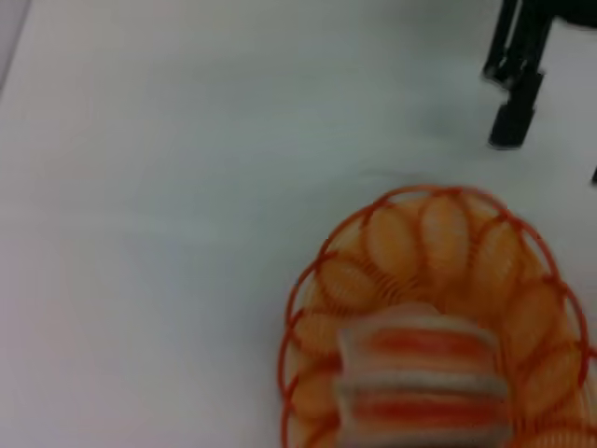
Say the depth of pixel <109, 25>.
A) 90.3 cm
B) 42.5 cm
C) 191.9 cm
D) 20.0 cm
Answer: B
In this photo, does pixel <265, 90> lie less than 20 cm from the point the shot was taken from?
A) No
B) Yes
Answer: A
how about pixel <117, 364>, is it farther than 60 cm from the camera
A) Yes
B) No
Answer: B
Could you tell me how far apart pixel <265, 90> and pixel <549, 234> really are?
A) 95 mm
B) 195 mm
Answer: B
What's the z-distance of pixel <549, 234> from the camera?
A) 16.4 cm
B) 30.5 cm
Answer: B
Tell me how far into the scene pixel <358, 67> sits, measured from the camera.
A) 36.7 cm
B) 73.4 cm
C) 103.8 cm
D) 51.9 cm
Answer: A
